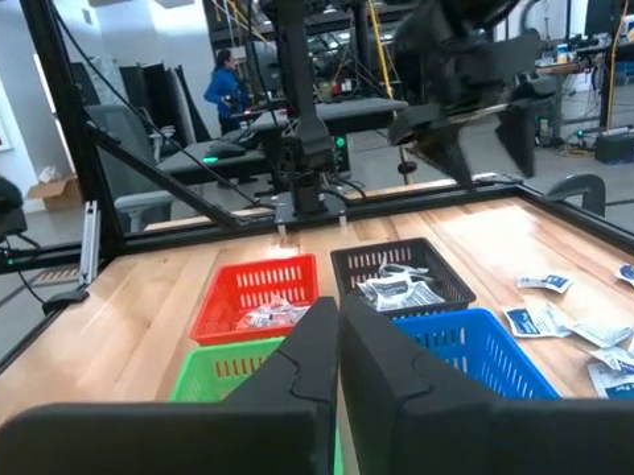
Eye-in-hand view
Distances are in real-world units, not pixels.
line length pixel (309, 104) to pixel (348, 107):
654 mm
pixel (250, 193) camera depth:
1227 mm
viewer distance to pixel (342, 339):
87 mm
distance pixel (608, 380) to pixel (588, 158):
4162 mm
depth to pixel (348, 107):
1311 mm
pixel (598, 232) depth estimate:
563 mm
